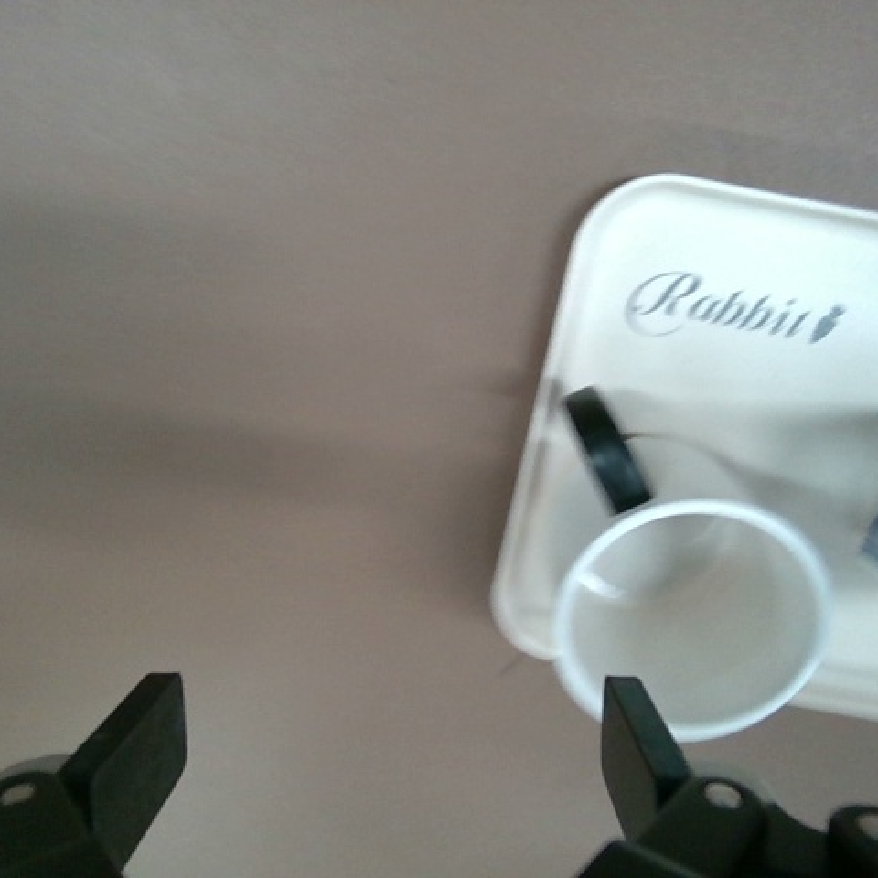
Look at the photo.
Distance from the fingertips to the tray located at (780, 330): 227 mm.
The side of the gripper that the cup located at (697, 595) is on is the right.
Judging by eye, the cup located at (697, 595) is 317 mm from the camera.
